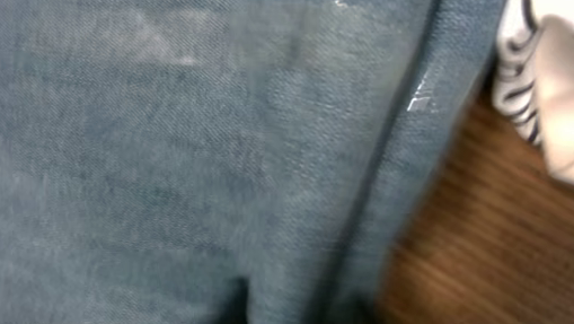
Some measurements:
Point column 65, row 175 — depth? Roughly 11.9 cm.
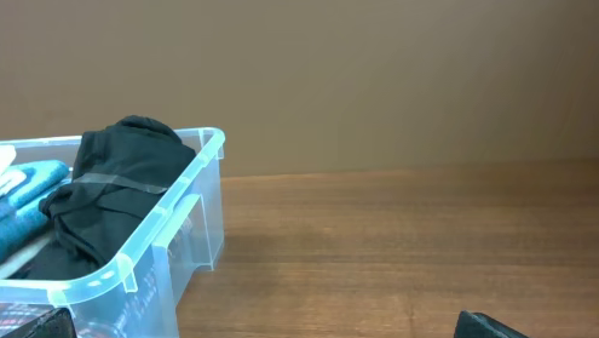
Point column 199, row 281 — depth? Roughly 40.4 cm.
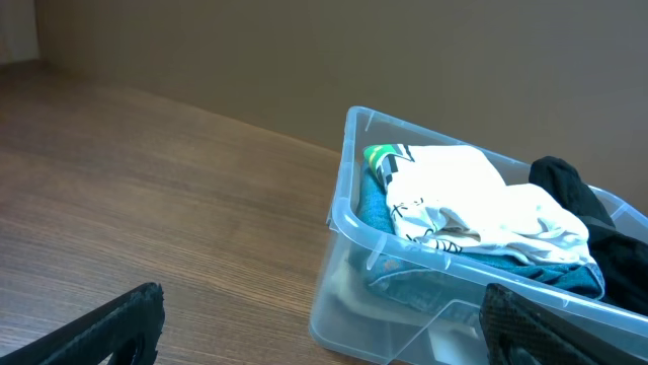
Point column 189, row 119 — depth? Roughly 56.2 cm.
